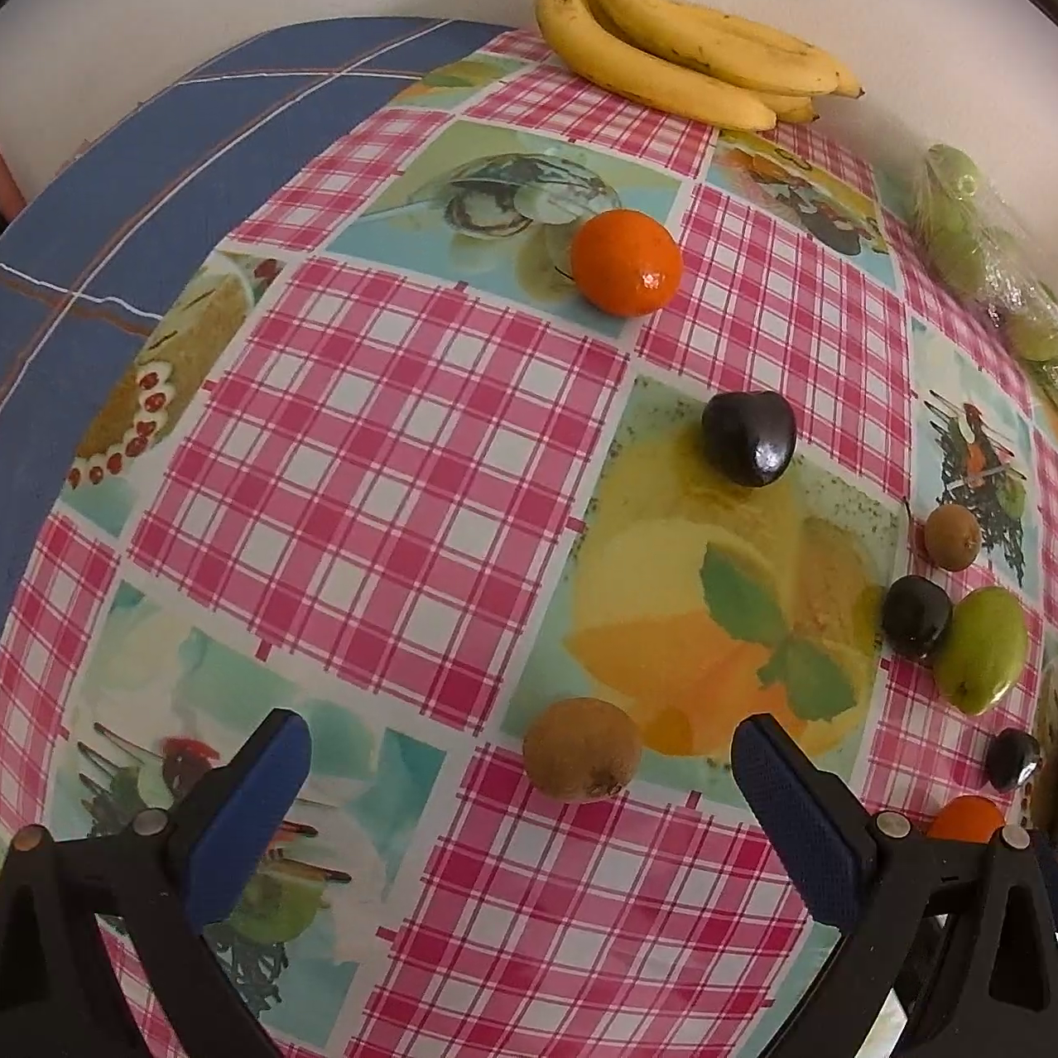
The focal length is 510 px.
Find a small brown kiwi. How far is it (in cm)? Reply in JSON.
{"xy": [579, 749], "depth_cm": 10.6}
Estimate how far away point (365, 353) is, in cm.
14.9
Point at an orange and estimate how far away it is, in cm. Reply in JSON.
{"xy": [625, 256], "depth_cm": 13.3}
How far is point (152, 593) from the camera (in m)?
0.126
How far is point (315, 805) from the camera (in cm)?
11.8
